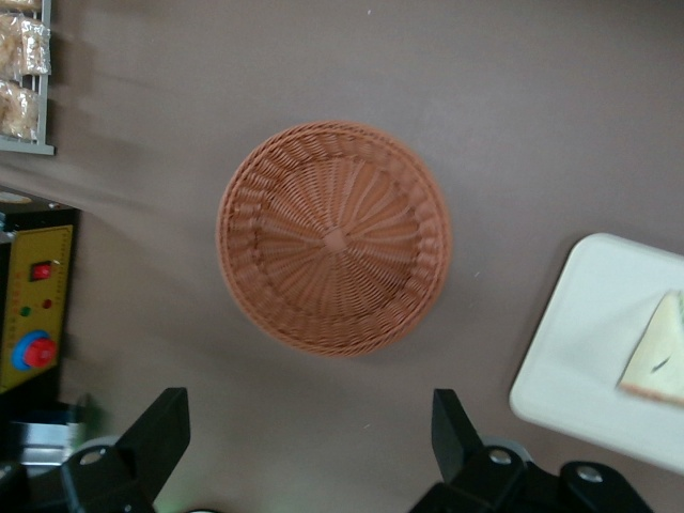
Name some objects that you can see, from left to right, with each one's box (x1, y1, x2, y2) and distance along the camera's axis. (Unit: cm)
1. gray wire rack: [0, 0, 56, 155]; 56.0 cm
2. black yellow control box: [0, 186, 78, 409]; 54.5 cm
3. packaged bread: [20, 17, 50, 75]; 53.5 cm
4. brown wicker basket: [217, 121, 451, 356]; 55.7 cm
5. white cutting board: [510, 234, 684, 475]; 52.9 cm
6. packaged bread: [619, 291, 684, 406]; 53.8 cm

